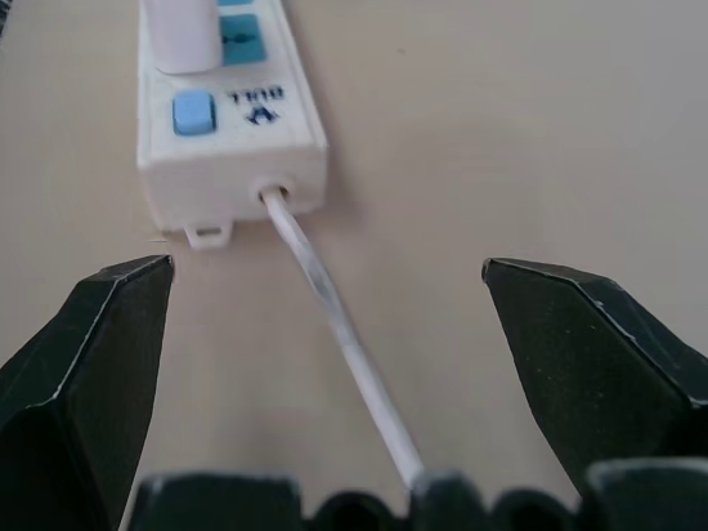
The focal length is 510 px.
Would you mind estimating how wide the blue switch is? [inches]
0.5
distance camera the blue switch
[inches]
6.5
